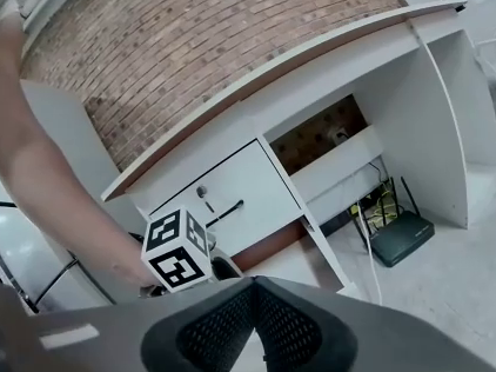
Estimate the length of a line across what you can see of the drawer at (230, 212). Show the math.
True size ≈ 18.5 cm
Opposite edges: (205, 173), (251, 244)
Size in the image = sqrt((251 - 205)^2 + (244 - 173)^2) = 85 px
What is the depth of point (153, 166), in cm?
33.6
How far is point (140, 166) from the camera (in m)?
0.28
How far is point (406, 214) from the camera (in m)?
0.65
